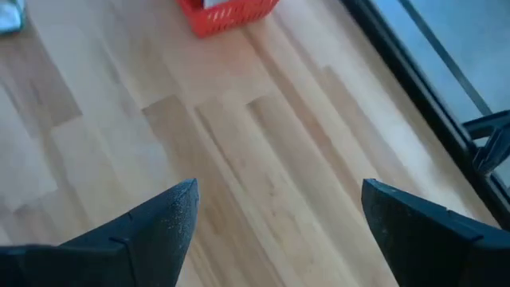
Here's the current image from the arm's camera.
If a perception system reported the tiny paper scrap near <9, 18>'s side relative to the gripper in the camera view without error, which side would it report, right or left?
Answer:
left
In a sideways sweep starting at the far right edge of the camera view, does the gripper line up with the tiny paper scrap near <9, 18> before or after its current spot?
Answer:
after
